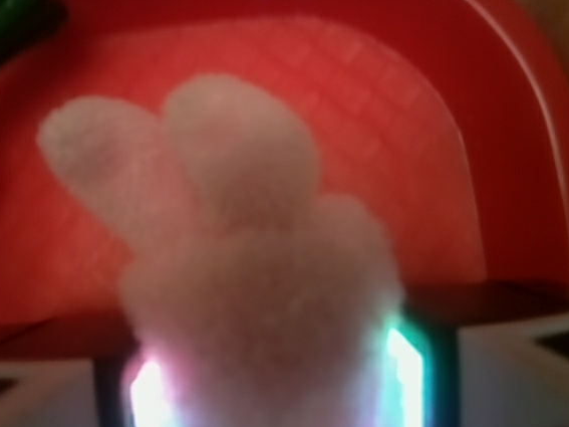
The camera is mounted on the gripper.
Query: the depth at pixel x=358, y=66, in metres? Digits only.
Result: 0.070
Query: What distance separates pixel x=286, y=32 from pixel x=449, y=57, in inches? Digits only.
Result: 1.4
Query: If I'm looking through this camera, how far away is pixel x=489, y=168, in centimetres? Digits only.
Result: 6.9
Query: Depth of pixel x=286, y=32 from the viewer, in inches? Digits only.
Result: 2.6
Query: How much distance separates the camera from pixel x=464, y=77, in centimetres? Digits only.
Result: 6.8
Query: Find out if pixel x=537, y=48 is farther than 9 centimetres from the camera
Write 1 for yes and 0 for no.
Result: 0
